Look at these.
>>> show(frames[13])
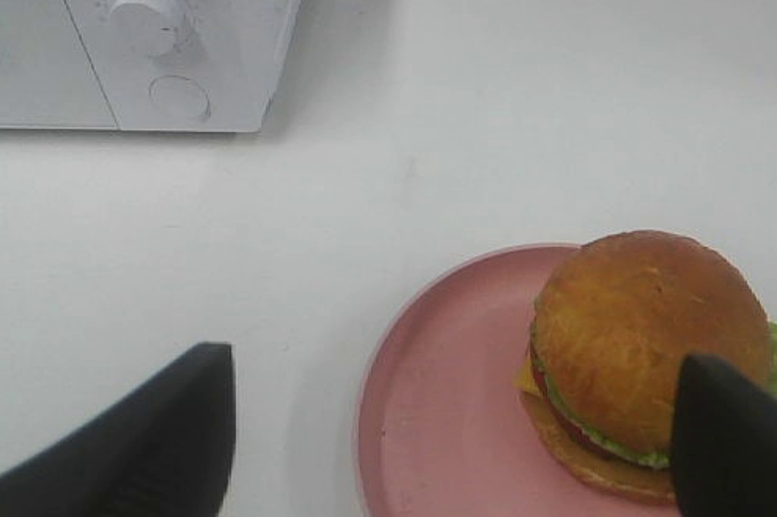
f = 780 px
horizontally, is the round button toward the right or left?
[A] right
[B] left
B
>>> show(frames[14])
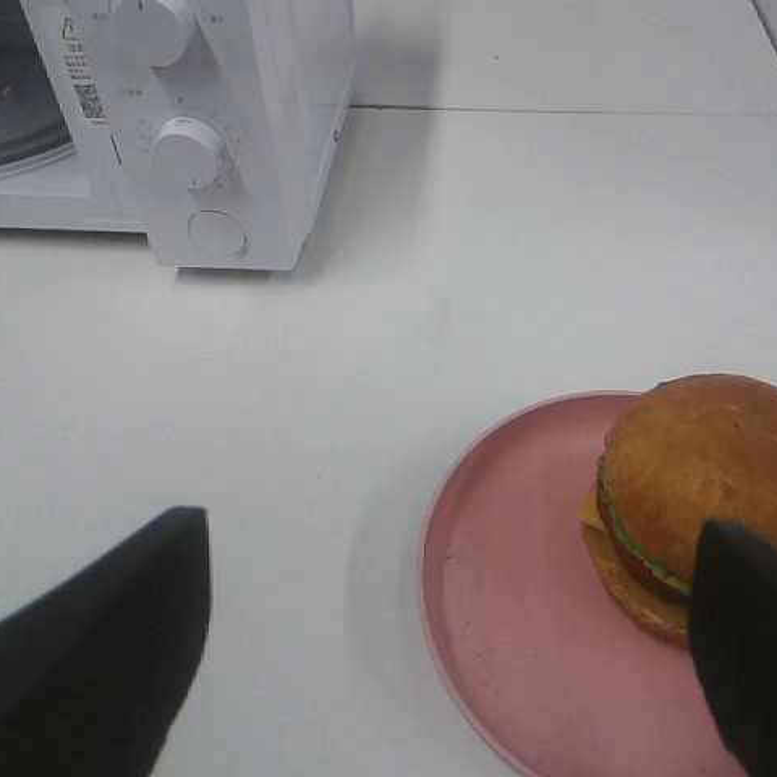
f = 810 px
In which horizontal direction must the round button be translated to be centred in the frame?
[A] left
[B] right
B
